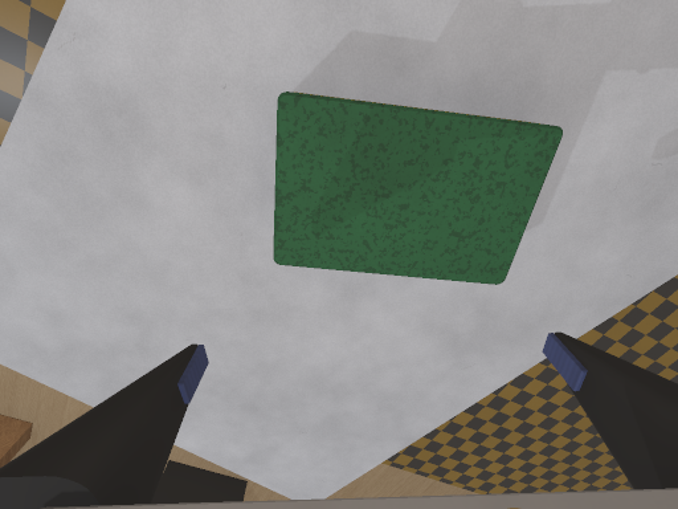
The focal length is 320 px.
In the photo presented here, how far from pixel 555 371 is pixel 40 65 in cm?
29.6

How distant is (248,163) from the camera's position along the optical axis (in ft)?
0.457

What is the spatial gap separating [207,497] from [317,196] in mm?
2058

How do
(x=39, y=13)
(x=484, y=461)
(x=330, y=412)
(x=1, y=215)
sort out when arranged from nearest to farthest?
(x=39, y=13), (x=1, y=215), (x=330, y=412), (x=484, y=461)

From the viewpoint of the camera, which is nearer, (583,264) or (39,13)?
(39,13)

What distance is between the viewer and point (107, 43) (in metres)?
0.119

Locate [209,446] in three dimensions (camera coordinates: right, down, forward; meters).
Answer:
(-0.090, 0.133, 0.224)

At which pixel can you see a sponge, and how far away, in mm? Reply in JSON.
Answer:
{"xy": [404, 188], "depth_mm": 120}

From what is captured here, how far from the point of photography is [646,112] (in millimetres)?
133

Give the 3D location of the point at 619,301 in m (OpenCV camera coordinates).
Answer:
(0.153, 0.026, 0.175)

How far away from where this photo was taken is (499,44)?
0.121 metres

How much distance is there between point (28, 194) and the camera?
14.4 centimetres

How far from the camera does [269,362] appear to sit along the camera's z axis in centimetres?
19.1

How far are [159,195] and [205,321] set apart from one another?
0.233 ft

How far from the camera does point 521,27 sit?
11.9cm

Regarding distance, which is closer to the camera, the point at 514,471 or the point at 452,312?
the point at 452,312

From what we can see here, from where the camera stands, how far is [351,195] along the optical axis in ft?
0.395

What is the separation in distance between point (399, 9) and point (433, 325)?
147 mm
